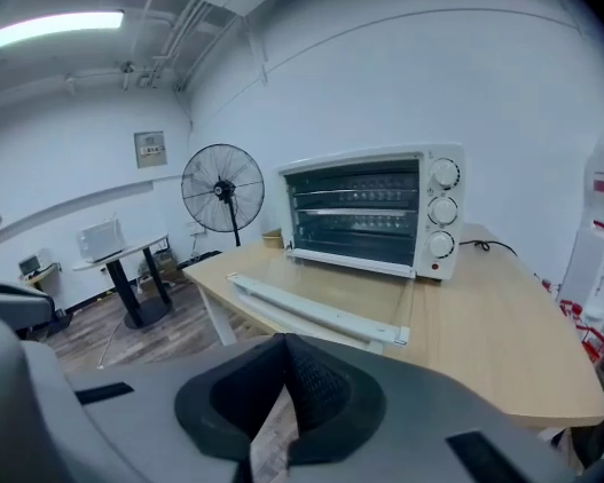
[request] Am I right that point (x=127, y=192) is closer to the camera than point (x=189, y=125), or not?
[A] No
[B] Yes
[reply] B
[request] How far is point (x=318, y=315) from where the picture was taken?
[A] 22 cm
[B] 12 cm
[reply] A
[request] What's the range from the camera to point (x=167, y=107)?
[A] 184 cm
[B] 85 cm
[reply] A
